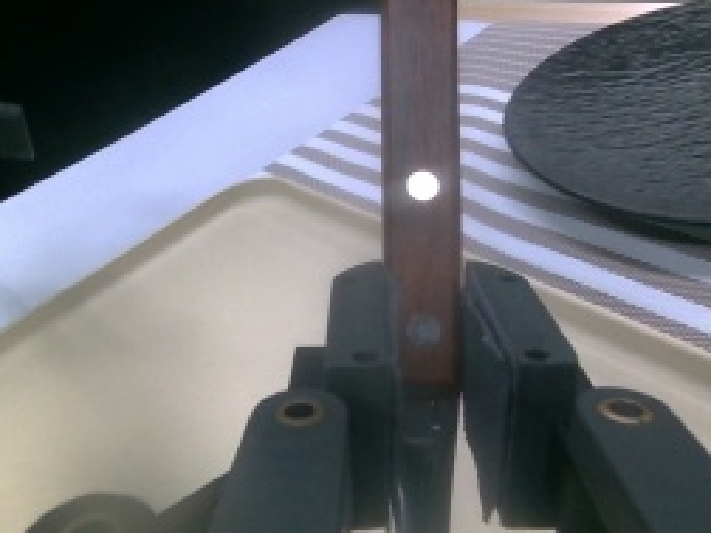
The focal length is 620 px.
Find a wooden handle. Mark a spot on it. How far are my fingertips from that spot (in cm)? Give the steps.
Where the fingertips would meet: at (417, 314), depth ≈ 11.2 cm
Wooden handle: at (421, 117), depth ≈ 9.5 cm
Forward = object depth - fingertip depth = 9.5 - 11.2 = -1.7 cm
Right of the fingertips ≈ -0.1 cm
Down from the fingertips ≈ -3.2 cm
Straight-line distance = √(forward² + right² + down²) = √((-1.7)² + (-0.1)² + (-3.2)²) = 3.6 cm
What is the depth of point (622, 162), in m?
0.274
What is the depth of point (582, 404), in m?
0.072
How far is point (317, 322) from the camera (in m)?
0.259
